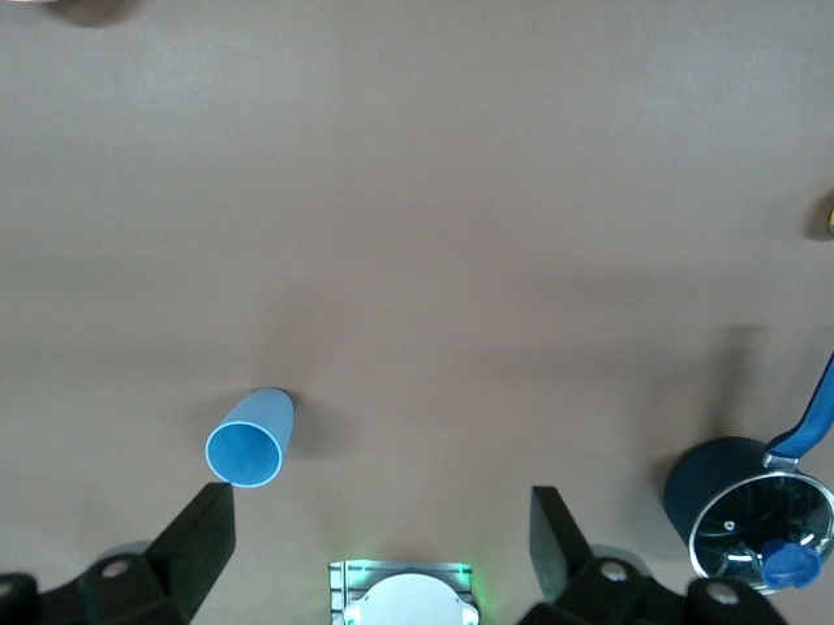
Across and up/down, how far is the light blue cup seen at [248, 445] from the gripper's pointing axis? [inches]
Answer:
left by 7.0 in and down by 5.3 in
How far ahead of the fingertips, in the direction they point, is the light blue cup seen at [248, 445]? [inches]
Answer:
15.3 in
